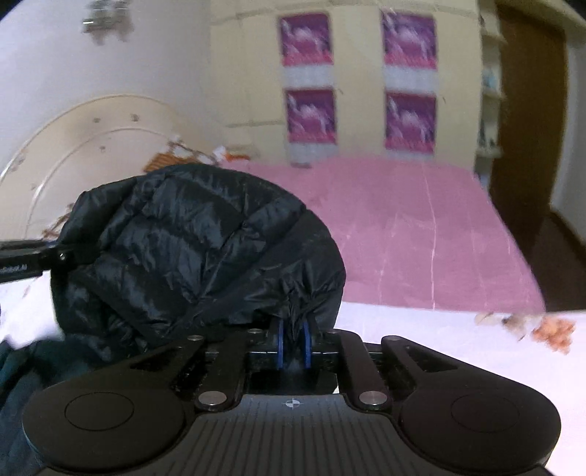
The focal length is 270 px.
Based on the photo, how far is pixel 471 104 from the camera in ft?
4.64

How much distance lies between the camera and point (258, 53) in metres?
1.56

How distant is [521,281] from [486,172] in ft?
6.23

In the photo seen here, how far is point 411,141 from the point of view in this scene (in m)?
1.71

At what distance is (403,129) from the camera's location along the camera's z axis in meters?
1.68

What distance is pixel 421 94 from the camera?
149.2cm

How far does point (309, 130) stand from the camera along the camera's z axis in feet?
6.04

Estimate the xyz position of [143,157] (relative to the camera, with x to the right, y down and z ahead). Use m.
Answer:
(-0.835, -0.543, 1.256)

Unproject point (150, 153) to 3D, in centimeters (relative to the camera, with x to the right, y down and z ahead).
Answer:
(-81.8, -58.3, 130.8)

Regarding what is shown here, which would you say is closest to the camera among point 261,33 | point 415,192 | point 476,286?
point 476,286

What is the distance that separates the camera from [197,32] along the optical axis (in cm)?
137.7

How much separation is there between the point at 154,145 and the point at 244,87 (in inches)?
33.73

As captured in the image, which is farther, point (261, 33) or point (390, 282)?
point (261, 33)

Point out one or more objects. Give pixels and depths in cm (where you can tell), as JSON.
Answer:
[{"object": "jacket", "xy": [183, 249]}, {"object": "orange scrap", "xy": [549, 331]}, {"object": "cream headboard", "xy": [91, 146], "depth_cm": 94.0}]

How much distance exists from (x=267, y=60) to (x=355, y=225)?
1.53m

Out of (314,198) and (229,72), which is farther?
(229,72)

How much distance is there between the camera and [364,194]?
1080mm

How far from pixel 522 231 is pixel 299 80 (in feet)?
6.92
